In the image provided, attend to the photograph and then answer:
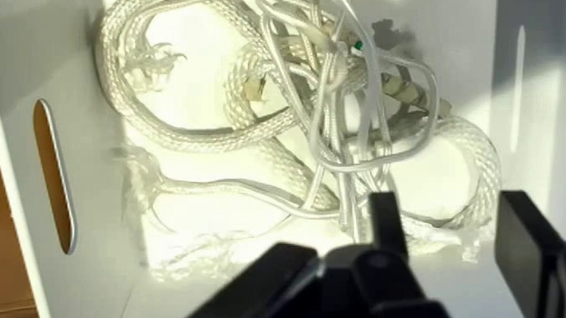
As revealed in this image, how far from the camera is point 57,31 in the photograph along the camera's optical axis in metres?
0.403

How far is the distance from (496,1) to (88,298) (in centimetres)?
36.5

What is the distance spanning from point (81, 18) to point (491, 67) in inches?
12.05

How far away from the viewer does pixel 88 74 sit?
45.5 centimetres

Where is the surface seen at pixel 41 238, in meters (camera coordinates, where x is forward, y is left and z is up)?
(0.366, 0.136, -0.046)

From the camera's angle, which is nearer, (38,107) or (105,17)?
(38,107)

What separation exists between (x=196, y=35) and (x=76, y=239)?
0.167m

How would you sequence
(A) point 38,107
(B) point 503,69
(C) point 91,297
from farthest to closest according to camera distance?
1. (B) point 503,69
2. (C) point 91,297
3. (A) point 38,107

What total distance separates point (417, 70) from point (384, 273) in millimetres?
377

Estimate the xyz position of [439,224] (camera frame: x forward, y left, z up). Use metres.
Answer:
(0.514, -0.134, -0.056)

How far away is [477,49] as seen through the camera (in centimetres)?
47.1

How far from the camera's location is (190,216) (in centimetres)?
51.3

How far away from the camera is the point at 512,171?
50.4 cm

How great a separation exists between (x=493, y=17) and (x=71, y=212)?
13.17 inches

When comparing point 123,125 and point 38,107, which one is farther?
point 123,125

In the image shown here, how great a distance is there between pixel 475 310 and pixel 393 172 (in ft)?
0.417

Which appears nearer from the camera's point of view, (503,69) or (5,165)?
(5,165)

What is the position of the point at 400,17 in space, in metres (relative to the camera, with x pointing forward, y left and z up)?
(0.463, -0.090, 0.108)

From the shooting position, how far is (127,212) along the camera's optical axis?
502mm

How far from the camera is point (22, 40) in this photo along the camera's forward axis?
13.74 inches

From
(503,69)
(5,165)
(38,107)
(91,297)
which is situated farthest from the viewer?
(503,69)

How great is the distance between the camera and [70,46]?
425mm

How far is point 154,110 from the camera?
483 millimetres
